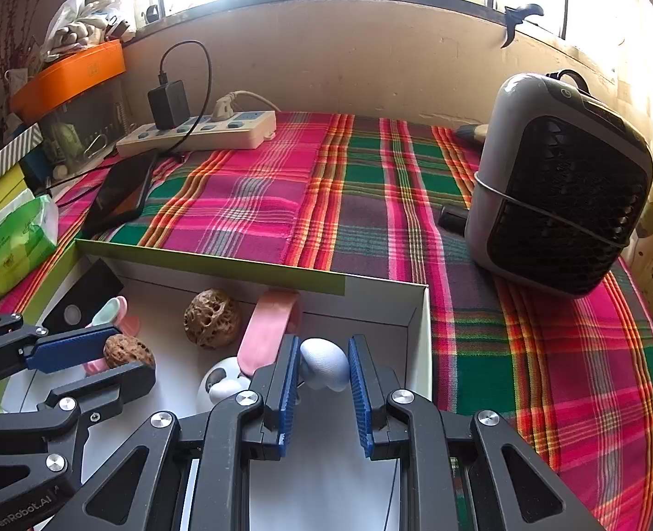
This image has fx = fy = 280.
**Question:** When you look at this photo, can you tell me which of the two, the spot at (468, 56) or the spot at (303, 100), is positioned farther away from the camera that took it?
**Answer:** The spot at (303, 100)

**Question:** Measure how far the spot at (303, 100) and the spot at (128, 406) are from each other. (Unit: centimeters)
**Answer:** 45.9 centimeters

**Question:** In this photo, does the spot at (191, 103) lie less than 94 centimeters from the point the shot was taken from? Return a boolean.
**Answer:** True

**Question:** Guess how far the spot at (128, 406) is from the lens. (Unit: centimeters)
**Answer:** 11.0 centimeters

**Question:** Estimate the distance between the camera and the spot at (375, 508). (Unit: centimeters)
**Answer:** 8.4 centimeters

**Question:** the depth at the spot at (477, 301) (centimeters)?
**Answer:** 15.7 centimeters

